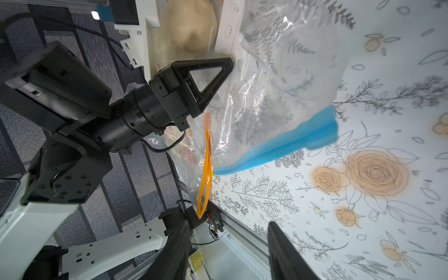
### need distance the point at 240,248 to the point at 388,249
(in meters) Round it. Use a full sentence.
distance from the point at 240,248 to the point at 388,249 is roughly 0.32 m

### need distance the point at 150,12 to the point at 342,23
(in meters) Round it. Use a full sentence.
distance from the point at 150,12 to the point at 342,23 is roughly 0.18 m

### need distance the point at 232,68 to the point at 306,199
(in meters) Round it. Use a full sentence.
distance from the point at 232,68 to the point at 306,199 is roughly 0.19 m

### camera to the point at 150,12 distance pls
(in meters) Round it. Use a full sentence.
From the lens, the point at 150,12 is about 0.16 m away.

